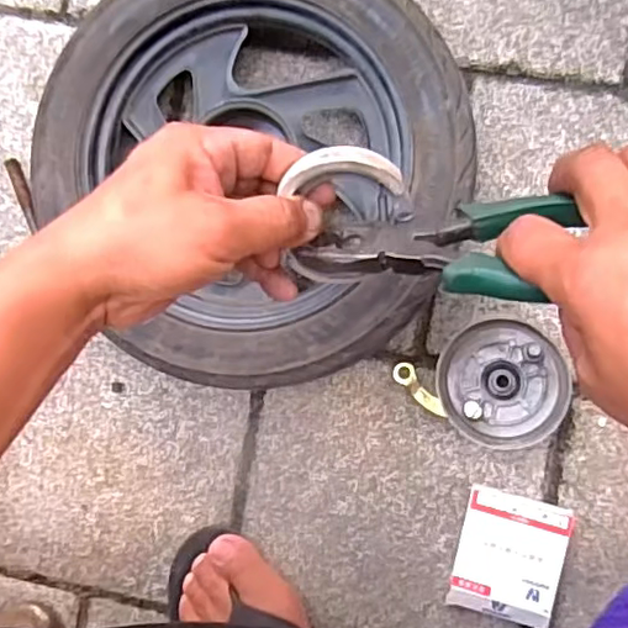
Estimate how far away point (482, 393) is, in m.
0.55
